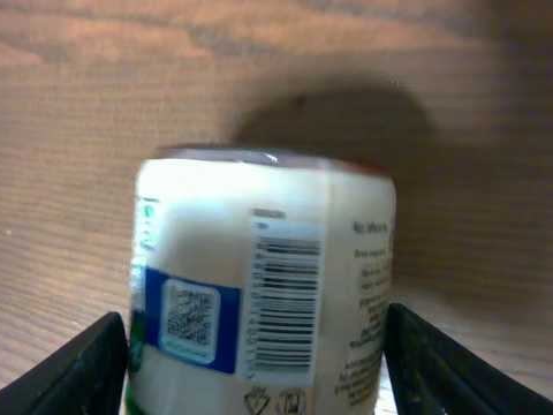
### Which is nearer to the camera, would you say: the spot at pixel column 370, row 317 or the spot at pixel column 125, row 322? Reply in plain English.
Comparing how far the spot at pixel column 370, row 317 and the spot at pixel column 125, row 322 are from the camera, the nearer is the spot at pixel column 370, row 317.

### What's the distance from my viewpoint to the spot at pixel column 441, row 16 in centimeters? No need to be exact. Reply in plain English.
The camera is separated from the spot at pixel column 441, row 16 by 12 cm.

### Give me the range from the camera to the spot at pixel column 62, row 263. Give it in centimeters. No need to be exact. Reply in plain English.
Along the camera's viewing axis, the spot at pixel column 62, row 263 is 16 cm out.

